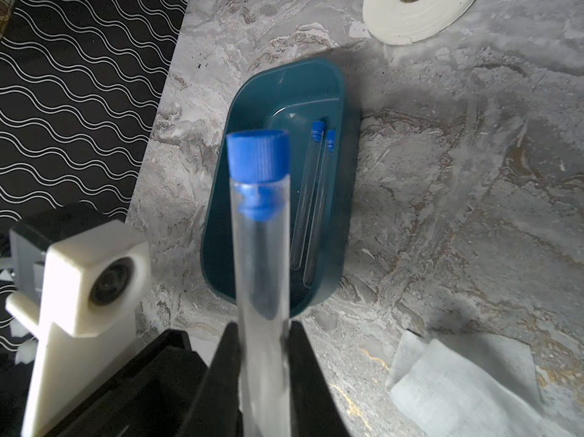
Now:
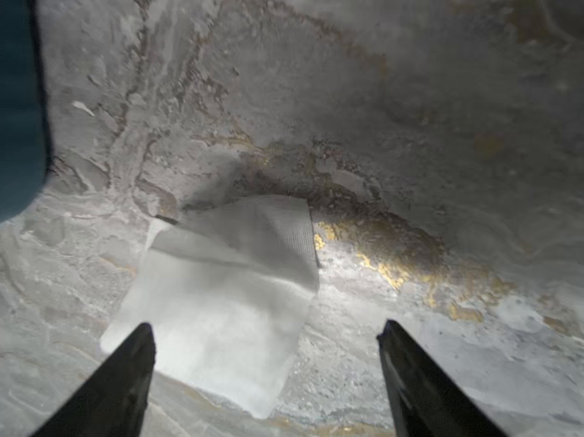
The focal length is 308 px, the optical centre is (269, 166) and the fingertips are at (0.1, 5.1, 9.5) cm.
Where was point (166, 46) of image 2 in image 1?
[429, 231]
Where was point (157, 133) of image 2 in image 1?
[415, 277]
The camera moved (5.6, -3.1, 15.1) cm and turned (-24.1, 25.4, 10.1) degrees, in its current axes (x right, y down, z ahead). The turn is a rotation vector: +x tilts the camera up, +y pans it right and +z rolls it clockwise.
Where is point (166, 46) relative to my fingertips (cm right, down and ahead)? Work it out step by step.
Same point in image 1: (429, 231)
Lens distortion: small
Without the rotation = (429, 231) rotated by (24.1, -25.4, -10.1) degrees = (277, 83)
Parallax in x = 277 − 166 = 111 px
Pixels from centre = 277 − 269 = 8 px
Depth = (focal length × move right − pixels from centre × move ahead) / parallax = (308 × 5.6 − 8 × 15.1) / 111 = (1724.8 − 120.8) / 111 = 1604 / 111 = 14.5 cm
Right of the camera ≈ -4.8 cm
Down from the camera ≈ -5.2 cm
Offset = (right, down, depth) − fingertips = (-4.8, -5.2, 14.5) − (0.1, 5.1, 9.5) = (-4.9, -10.3, 5.0) cm
If I closed now, would that point be between the fingertips? no
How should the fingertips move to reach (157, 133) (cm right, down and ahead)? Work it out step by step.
Same point in image 1: (415, 277)
Lens distortion: small
Without the rotation = (415, 277) rotated by (24.1, -25.4, -10.1) degrees = (269, 126)
Parallax in x = 269 − 157 = 112 px
Pixels from centre = 269 − 269 = 0 px
Depth = (focal length × move right − pixels from centre × move ahead) / parallax = (308 × 5.6 − 0 × 15.1) / 112 = (1724.8 − 0) / 112 = 1724.8 / 112 = 15.4 cm
Right of the camera = (x − centre x) × depth / focal length = (157 − 269) × 15.4 / 308 = -5.6 cm
Down from the camera = (y − centre y) × depth / focal length = (133 − 166) × 15.4 / 308 = -1.6 cm
Offset = (right, down, depth) − fingertips = (-5.6, -1.6, 15.4) − (0.1, 5.1, 9.5) = (-5.7, -6.7, 5.9) cm
If I closed now, would that point be between the fingertips? no
